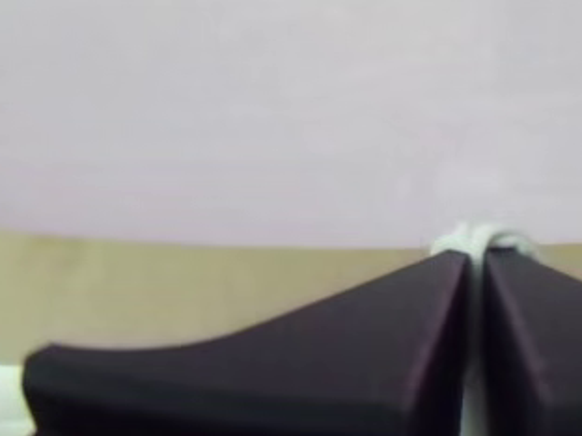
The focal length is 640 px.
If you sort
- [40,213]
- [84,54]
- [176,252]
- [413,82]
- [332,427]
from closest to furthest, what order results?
[332,427] < [176,252] < [413,82] < [84,54] < [40,213]

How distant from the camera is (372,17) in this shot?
1.030 feet

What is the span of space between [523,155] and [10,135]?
380mm

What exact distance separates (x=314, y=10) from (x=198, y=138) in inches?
5.03

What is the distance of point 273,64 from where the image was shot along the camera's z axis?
35.3 centimetres

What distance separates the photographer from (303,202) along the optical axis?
0.425 metres

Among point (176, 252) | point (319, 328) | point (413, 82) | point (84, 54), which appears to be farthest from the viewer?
point (84, 54)

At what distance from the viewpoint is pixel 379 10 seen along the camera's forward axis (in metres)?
0.310

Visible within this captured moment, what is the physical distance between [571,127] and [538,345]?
0.309 metres

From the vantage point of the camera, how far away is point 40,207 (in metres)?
0.526

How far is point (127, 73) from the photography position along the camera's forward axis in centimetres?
39.0

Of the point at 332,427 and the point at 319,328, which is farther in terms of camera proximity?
the point at 319,328

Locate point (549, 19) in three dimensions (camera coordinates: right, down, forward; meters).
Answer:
(0.125, -0.097, 0.284)

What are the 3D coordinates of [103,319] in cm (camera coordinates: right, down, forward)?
(-8.4, 4.6, 27.4)

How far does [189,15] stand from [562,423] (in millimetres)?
342

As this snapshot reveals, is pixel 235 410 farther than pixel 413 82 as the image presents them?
No

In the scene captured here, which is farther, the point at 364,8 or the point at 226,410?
the point at 364,8

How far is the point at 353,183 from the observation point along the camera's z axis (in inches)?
15.77

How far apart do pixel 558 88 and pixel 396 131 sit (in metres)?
0.096

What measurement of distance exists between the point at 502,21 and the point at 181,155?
9.00 inches

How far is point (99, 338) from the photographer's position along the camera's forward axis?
10.52 inches

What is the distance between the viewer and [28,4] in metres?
0.374

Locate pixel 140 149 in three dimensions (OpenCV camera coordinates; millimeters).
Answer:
(-105, -43, 435)
